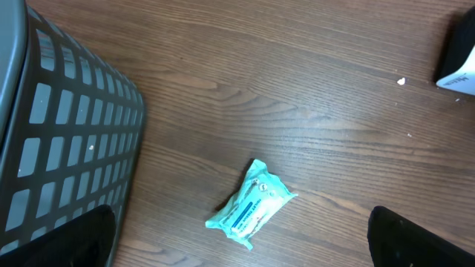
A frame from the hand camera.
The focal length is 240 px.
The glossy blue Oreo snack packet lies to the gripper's right.
